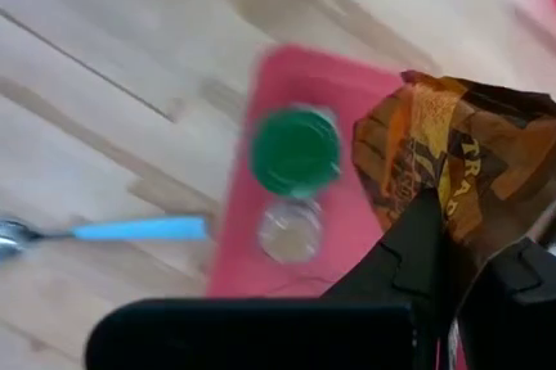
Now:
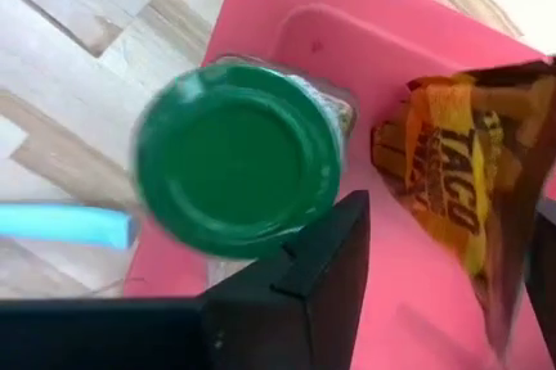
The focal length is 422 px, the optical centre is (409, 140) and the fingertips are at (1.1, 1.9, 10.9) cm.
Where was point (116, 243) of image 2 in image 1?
[197, 236]
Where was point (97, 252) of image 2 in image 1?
[185, 244]
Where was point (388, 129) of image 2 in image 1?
[373, 126]
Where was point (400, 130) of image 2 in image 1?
[384, 130]
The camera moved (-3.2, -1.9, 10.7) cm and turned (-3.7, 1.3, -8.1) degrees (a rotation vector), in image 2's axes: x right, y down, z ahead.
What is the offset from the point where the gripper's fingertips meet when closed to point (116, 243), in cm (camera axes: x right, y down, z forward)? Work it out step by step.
Match in image 1: (197, 236)
Lens distortion: small
Corrected for the turn = (197, 236) rotated by (3.7, -1.3, 8.1) degrees = (178, 177)
Shift in y = 177 - 243 = -66 px
Pixels from centre = 177 - 140 = 37 px
Depth = (focal length * move down - pixels from centre * move ahead) / shift = (422 * (-1.9) - 37 * 10.7) / (-66) = (-801.8 - 395.9) / (-66) = -1197.7 / (-66) = 18.1 cm
Right of the camera ≈ -12.7 cm
Down from the camera ≈ 4.5 cm
Offset = (right, down, depth) - fingertips = (-12.7, 4.5, 18.1) - (1.1, 1.9, 10.9) = (-13.8, 2.6, 7.2) cm
Between the fingers? no
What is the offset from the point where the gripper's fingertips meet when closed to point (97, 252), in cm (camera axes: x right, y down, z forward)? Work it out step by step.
Match in image 1: (185, 244)
Lens distortion: small
Corrected for the turn = (185, 244) rotated by (3.7, -1.3, 8.1) degrees = (165, 184)
Shift in x = 165 - 97 = 68 px
Pixels from centre = 165 - 409 = -244 px
Depth = (focal length * move right - pixels from centre * move ahead) / shift = (422 * (-3.2) - (-244) * 10.7) / 68 = (-1350.4 - (-2610.8)) / 68 = 1260.4 / 68 = 18.5 cm
Right of the camera ≈ -13.9 cm
Down from the camera ≈ 5.0 cm
Offset = (right, down, depth) - fingertips = (-13.9, 5.0, 18.5) - (1.1, 1.9, 10.9) = (-15.0, 3.1, 7.6) cm
Between the fingers? no
